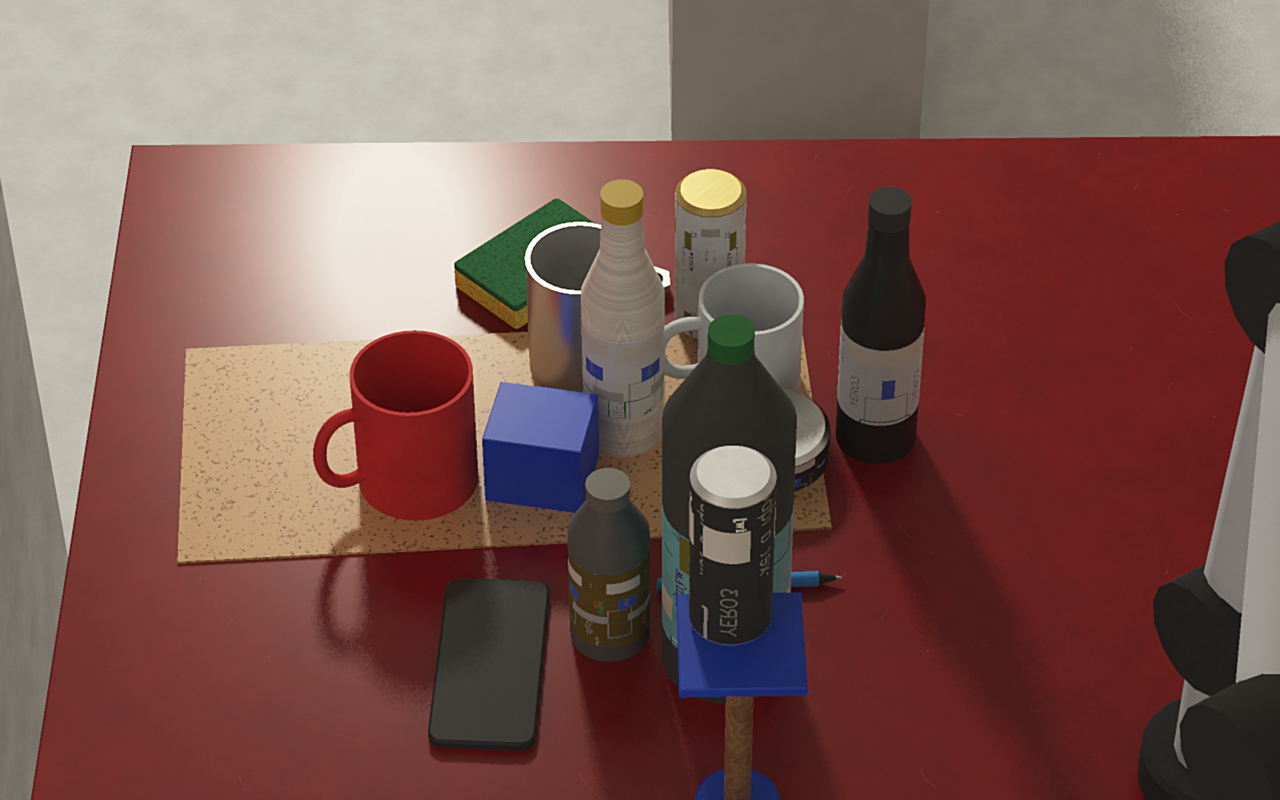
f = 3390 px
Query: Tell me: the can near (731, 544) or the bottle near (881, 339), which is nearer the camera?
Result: The can.
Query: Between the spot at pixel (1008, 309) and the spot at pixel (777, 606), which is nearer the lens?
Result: The spot at pixel (777, 606).
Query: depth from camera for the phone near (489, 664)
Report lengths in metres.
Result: Approx. 2.35 m.
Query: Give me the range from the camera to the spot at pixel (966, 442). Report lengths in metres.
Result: Approx. 2.52 m.
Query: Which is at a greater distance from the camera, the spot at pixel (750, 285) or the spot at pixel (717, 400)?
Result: The spot at pixel (750, 285).
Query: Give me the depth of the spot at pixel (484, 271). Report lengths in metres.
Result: Approx. 2.62 m.
